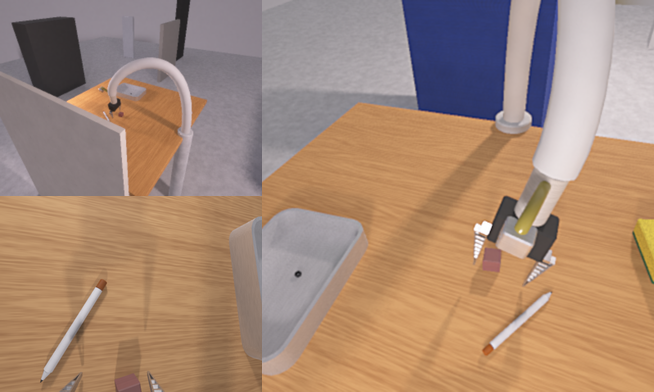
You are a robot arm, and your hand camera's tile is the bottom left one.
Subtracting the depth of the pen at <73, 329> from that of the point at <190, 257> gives 7.2 cm.
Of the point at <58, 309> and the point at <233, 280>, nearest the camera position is the point at <58, 309>.
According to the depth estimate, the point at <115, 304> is 19.1 cm from the camera.
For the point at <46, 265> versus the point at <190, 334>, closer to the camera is the point at <46, 265>.
